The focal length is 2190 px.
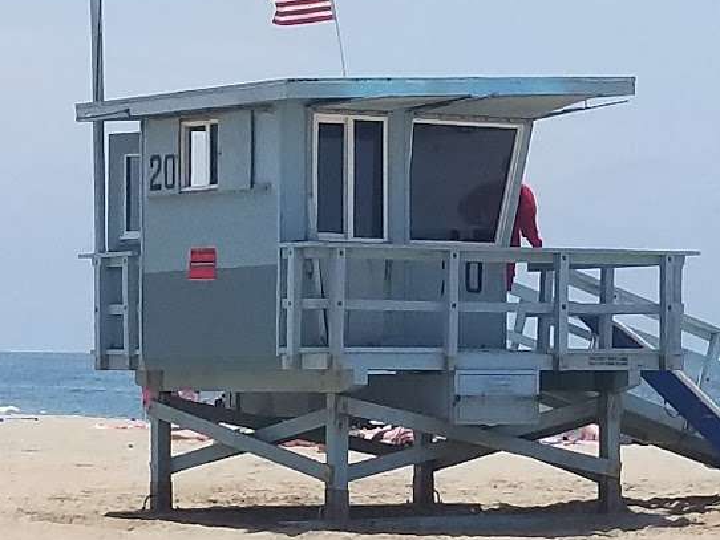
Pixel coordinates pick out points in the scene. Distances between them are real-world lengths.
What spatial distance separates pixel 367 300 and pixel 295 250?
0.80 meters

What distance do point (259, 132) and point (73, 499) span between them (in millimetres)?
4919

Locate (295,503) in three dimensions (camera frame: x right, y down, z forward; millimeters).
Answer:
(-655, 2379, 22395)

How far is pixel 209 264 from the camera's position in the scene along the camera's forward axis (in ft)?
63.3

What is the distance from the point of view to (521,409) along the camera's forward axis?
61.7 feet

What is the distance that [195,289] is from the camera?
19.5 metres

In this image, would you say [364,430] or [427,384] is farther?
[364,430]

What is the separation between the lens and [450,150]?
19674 mm

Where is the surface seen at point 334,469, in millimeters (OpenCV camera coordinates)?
(-223, 1722, 19011)

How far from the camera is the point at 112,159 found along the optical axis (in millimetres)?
20972

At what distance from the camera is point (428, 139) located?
64.0ft

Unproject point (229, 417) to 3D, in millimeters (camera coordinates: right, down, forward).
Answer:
(-1247, 1405, 20991)

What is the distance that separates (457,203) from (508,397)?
2011 millimetres

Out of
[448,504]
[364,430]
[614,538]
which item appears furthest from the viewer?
[364,430]

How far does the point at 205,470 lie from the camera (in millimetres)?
27186

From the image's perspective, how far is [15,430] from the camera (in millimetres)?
35283

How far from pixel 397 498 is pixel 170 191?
547 centimetres

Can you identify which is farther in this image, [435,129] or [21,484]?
[21,484]

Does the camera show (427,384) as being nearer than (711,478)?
Yes

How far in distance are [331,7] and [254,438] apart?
13.3 ft

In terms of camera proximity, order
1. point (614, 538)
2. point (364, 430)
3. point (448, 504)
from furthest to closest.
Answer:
point (364, 430) > point (448, 504) > point (614, 538)

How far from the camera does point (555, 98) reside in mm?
19063

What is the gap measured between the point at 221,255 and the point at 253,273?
1.71ft
